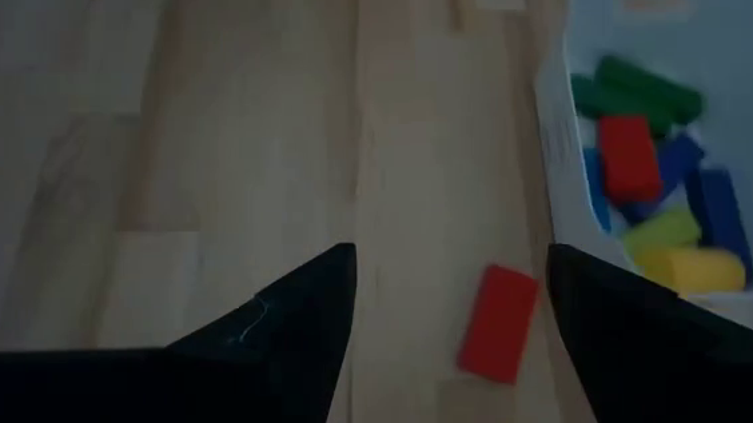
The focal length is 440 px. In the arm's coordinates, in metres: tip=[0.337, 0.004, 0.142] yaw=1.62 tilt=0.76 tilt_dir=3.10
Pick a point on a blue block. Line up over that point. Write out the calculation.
Blue block: at (713, 206)
Spot straight below the gripper: (408, 322)
Offset right in the image ≈ 0.196 m
Offset up in the image ≈ 0.071 m
Image right, in the arm's axes = (cos(yaw), sin(yaw)) = (cos(1.62), sin(1.62)) = (-0.049, 0.999)
Image up, in the arm's axes = (-sin(yaw), cos(yaw)) = (-0.999, -0.049)
Move = offset right × image right + offset up × image up = 0.196 × (-0.049, 0.999) + 0.071 × (-0.999, -0.049) = (-0.081, 0.192) m
Goal = tip + move = (0.337, 0.004) + (-0.081, 0.192) = (0.256, 0.196) m
Distance to move = √((-0.081)² + 0.192²) = 0.208 m
Already lined up (within 0.02 m)? 0.208 ≥ 0.02, so no
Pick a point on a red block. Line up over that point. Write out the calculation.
Red block: at (497, 332)
Spot straight below the gripper: (408, 322)
Offset right in the image ≈ 0.048 m
Offset up in the image ≈ -0.007 m
Image right, in the arm's axes = (cos(yaw), sin(yaw)) = (cos(1.62), sin(1.62)) = (-0.049, 0.999)
Image up, in the arm's axes = (-sin(yaw), cos(yaw)) = (-0.999, -0.049)
Move = offset right × image right + offset up × image up = 0.048 × (-0.049, 0.999) + (-0.007) × (-0.999, -0.049) = (0.005, 0.048) m
Goal = tip + move = (0.337, 0.004) + (0.005, 0.048) = (0.342, 0.052) m
Distance to move = √(0.005² + 0.048²) = 0.048 m
Already lined up (within 0.02 m)? 0.048 ≥ 0.02, so no
